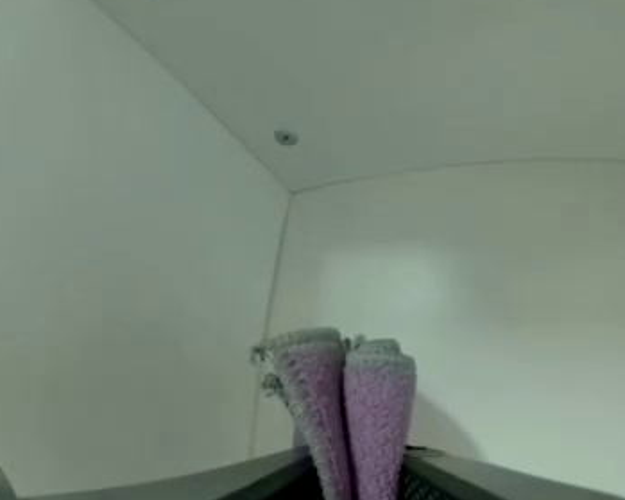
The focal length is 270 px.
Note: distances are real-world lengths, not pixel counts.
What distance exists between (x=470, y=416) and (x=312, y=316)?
12.2 centimetres

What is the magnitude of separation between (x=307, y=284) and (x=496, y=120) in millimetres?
171

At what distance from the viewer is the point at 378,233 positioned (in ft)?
0.619

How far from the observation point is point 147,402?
119 millimetres

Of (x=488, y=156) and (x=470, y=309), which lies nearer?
(x=470, y=309)

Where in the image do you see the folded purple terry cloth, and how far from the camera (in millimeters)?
(360,450), 73 millimeters

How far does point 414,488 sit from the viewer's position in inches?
2.43

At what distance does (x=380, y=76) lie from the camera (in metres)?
0.144

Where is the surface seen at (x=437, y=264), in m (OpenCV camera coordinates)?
(0.077, 0.007, 0.157)

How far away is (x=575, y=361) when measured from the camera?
0.092 meters

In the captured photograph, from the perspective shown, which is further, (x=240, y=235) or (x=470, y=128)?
(x=240, y=235)

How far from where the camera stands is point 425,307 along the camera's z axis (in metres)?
0.149

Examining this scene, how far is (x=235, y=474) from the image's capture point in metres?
0.065

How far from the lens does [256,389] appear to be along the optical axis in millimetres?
184

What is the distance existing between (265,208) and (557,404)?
0.792ft

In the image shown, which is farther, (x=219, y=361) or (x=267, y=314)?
(x=267, y=314)

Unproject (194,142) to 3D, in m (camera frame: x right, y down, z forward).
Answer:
(-0.077, -0.071, 0.176)

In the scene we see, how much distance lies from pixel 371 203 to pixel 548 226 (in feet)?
0.404
